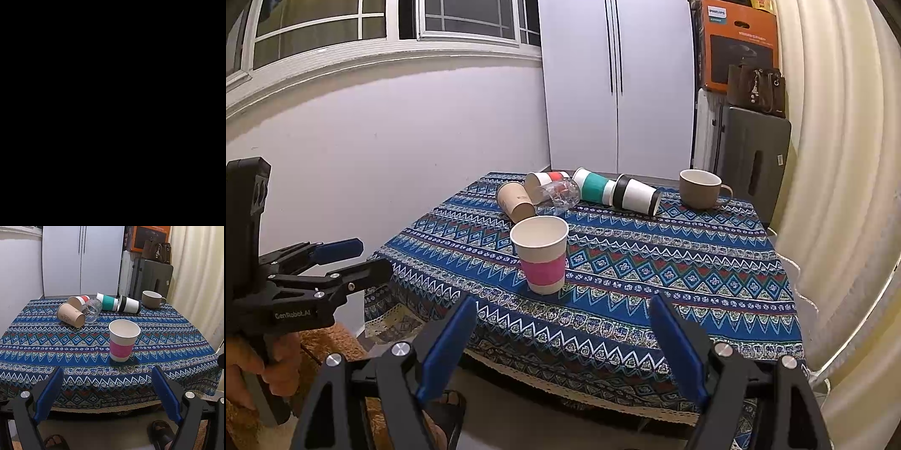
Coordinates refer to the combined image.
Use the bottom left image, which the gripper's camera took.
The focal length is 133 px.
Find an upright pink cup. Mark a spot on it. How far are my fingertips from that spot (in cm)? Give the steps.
Where the fingertips would meet: pixel (108, 368), depth: about 13.1 cm
Upright pink cup: pixel (123, 343), depth: about 29.4 cm
Forward = object depth - fingertip depth = 29.4 - 13.1 = 16.3 cm
Right of the fingertips: about 3.4 cm
Down from the fingertips: about -1.3 cm
Straight-line distance = sqrt(forward^2 + right^2 + down^2) = sqrt(16.3^2 + 3.4^2 + (-1.3)^2) = 16.7 cm
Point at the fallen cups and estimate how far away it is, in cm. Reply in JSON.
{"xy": [71, 317], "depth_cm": 41.7}
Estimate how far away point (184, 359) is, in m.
0.358
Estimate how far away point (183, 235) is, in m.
0.890
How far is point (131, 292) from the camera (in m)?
1.444
